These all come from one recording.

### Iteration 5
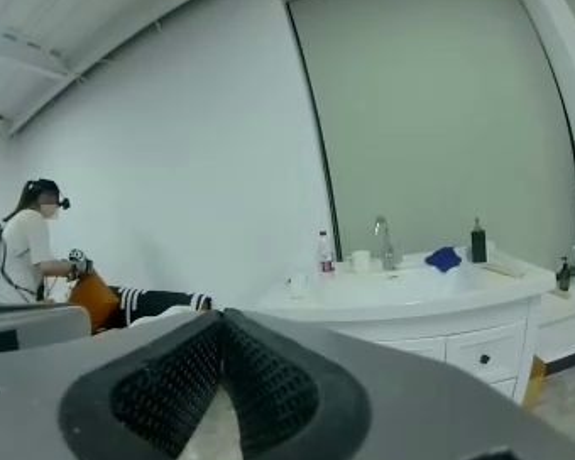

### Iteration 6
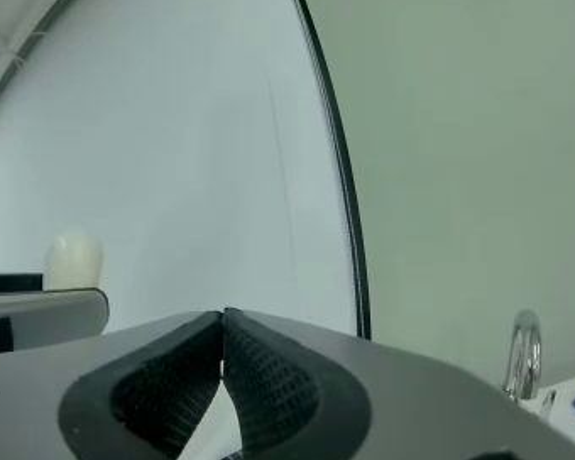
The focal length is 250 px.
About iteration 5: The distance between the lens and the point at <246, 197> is 1.6 m.
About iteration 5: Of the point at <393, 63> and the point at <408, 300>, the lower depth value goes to the point at <408, 300>.
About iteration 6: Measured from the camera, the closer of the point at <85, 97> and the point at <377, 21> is the point at <377, 21>.
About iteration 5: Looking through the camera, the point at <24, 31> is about 1.1 m away.
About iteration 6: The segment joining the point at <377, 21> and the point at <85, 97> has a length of 1.2 m.
